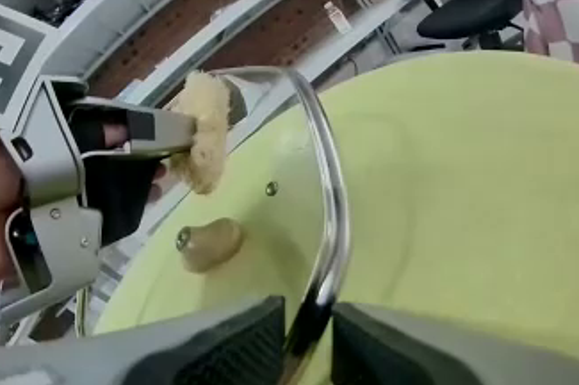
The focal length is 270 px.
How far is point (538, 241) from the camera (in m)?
0.089
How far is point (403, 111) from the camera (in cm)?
21.8
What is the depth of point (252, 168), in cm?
34.3
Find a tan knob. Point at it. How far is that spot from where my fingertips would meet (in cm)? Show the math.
Where the fingertips would meet: pixel (288, 290), depth ≈ 10.7 cm
Tan knob: pixel (209, 241), depth ≈ 21.1 cm
Ahead = object depth − fingertip depth = 21.1 − 10.7 = 10.4 cm
Right of the fingertips ≈ -7.2 cm
Down from the fingertips ≈ 1.1 cm
Distance = √(ahead² + right² + down²) = √(10.4² + (-7.2)² + 1.1²) = 12.7 cm
